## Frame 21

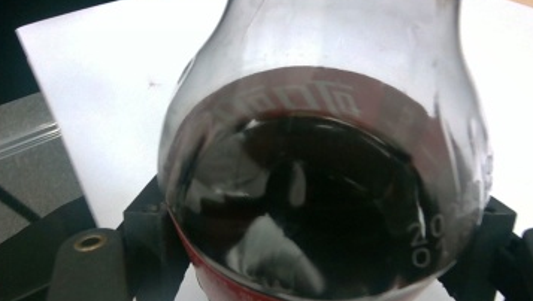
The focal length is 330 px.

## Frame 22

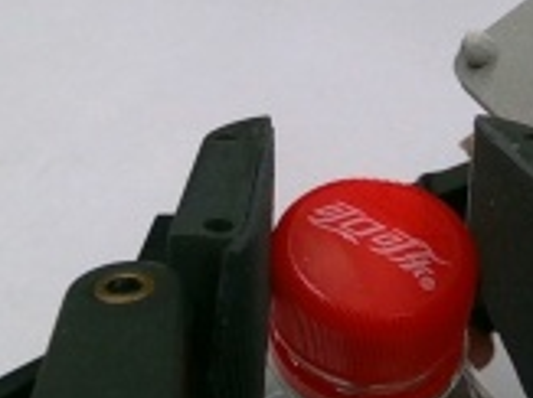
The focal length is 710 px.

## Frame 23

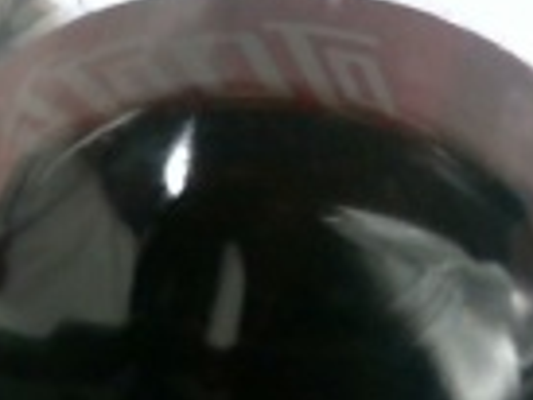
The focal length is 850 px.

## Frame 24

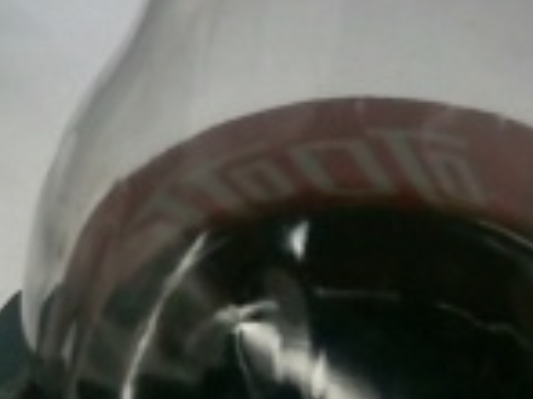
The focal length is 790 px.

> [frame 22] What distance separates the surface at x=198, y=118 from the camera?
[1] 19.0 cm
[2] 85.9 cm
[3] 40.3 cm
3
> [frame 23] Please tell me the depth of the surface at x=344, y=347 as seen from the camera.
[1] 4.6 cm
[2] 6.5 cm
2
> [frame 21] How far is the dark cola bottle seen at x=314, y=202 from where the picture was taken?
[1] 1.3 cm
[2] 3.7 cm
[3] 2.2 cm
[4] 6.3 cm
4
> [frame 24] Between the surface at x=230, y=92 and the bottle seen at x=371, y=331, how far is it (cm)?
2.2 cm
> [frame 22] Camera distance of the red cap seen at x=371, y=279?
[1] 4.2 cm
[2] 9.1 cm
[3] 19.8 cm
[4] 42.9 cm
2
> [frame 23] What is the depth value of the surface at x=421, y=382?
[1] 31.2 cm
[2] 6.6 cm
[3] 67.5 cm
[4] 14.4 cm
2
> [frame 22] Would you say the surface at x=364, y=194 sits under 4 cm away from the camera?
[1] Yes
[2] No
2
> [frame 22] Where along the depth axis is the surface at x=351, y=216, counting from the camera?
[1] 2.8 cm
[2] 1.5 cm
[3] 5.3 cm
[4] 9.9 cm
4
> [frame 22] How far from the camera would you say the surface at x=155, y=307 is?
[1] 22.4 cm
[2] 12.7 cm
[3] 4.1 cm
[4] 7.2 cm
4
